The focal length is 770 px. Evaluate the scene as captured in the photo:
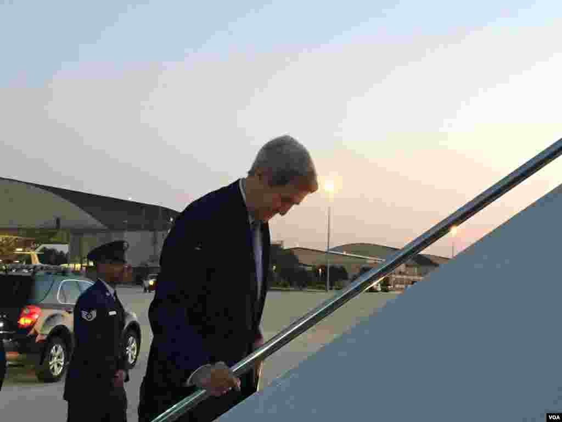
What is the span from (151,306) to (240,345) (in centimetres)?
30

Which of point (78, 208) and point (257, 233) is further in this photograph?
point (78, 208)

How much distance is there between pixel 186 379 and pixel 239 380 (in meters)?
0.19

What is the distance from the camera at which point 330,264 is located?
67438 millimetres

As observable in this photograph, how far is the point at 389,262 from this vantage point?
6.41 feet

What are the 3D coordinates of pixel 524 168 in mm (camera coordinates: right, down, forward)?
(607, -106, 1915)

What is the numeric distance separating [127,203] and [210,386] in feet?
232

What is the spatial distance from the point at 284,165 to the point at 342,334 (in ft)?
1.95

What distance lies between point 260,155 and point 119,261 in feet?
8.80

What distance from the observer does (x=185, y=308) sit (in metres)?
2.22

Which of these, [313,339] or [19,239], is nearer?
[313,339]

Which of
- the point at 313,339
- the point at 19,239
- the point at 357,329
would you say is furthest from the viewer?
the point at 19,239

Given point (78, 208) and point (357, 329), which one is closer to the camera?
point (357, 329)

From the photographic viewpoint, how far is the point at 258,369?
8.17 feet

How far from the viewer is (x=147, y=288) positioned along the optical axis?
43.7m

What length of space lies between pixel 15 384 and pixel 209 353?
7.69 meters

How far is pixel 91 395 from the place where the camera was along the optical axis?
4043 millimetres

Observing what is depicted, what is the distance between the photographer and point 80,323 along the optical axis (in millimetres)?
4203

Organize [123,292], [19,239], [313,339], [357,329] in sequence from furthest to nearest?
[19,239], [123,292], [313,339], [357,329]

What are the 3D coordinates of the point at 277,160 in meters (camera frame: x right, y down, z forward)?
(-0.01, -0.15, 2.23)

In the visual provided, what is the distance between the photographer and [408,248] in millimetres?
1970

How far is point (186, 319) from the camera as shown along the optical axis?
2225 mm

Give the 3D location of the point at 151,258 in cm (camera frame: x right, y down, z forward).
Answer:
(-1072, 392, 6356)
